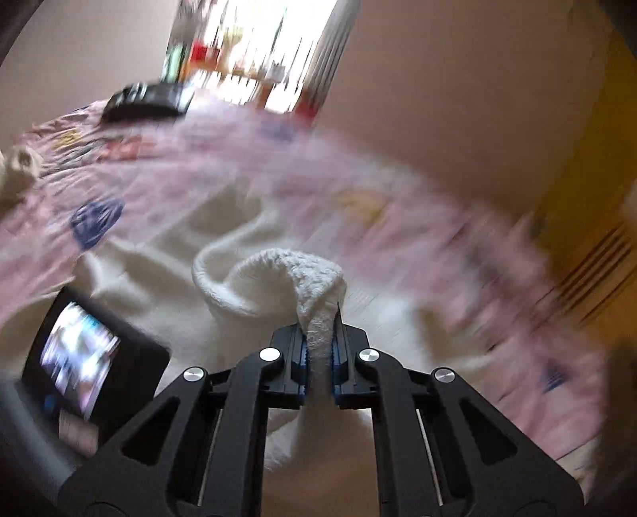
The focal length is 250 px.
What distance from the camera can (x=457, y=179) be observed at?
4.127 feet

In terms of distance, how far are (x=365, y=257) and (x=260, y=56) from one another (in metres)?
2.448

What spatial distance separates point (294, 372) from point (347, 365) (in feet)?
0.060

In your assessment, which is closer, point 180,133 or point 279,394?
point 279,394

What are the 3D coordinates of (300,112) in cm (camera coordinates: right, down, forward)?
(-14.1, -118.9, 184.6)

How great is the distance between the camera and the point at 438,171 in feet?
4.240

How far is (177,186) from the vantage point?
0.414 meters

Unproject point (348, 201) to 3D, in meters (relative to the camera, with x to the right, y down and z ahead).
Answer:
(0.073, -0.129, 0.583)

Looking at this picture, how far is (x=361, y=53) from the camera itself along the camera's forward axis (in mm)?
1110

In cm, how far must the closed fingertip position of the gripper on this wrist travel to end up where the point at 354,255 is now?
32.7

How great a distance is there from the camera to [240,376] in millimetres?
69

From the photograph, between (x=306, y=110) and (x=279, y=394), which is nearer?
(x=279, y=394)

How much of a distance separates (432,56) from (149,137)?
140.5cm

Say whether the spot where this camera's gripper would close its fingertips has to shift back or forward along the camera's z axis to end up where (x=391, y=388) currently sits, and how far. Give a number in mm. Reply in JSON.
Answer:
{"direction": "back", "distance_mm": 64}

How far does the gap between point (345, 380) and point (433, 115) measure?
1.494 meters

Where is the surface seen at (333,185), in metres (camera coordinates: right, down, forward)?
(0.039, -0.174, 0.613)

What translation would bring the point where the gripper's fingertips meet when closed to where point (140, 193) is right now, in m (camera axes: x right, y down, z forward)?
(-0.329, -0.151, 0.240)

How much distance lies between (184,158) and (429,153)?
1.286 m

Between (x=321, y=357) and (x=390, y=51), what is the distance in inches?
62.07

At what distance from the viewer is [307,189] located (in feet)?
1.828

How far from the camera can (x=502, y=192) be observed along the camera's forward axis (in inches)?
45.49

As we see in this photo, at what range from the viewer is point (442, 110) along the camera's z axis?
1096 millimetres

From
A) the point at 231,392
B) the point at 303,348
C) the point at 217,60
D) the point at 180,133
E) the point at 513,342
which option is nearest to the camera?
the point at 231,392

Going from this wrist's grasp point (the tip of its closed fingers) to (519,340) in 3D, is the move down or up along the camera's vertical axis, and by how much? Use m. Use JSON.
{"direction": "down", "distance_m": 0.162}

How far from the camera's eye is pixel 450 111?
1.082m

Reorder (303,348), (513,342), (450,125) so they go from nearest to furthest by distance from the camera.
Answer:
(303,348) → (513,342) → (450,125)

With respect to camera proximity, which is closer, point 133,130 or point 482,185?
point 133,130
